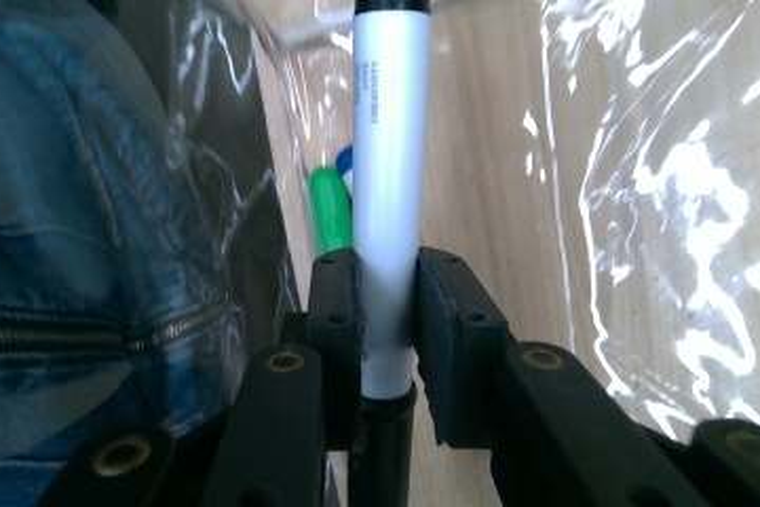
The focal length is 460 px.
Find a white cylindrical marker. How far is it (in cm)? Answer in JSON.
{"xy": [391, 26], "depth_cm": 8.8}
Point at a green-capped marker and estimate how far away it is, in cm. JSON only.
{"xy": [332, 212], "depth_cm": 18.2}
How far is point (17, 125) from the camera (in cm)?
22.5
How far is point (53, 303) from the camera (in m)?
0.191
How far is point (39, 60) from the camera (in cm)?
27.0
